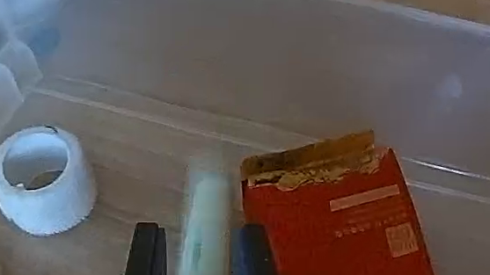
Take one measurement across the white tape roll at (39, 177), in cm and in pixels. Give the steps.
Real size ≈ 4.2 cm
Opposite edges: (20, 130), (59, 232)
Size in pixels = √((59 − 20)² + (232 − 130)²) = 109 px
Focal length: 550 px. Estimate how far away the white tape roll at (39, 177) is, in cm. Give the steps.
Depth = focal length × real size / size in pixels = 550 × 4.2 / 109 = 21.2 cm
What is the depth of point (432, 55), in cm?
17.3
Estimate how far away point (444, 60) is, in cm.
17.3
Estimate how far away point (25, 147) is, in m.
0.201
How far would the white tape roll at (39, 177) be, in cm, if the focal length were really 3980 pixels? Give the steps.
Depth = focal length × real size / size in pixels = 3980 × 4.2 / 109 = 153.4 cm
